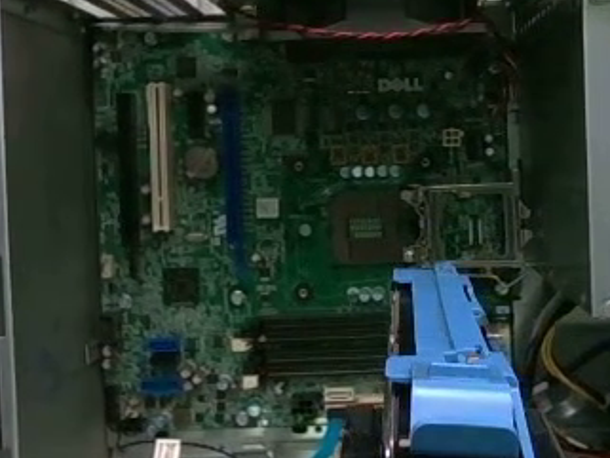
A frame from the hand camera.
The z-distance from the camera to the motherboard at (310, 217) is 17.7 in.
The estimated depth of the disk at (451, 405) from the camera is 4.8 in.
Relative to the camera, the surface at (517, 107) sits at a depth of 16.9 in.
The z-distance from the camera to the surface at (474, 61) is 16.9 in.
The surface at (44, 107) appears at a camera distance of 14.8 in.
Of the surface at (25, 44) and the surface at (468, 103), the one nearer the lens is the surface at (25, 44).
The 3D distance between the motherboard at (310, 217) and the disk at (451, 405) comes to 13.0 in.
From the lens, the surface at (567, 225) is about 13.2 in away.
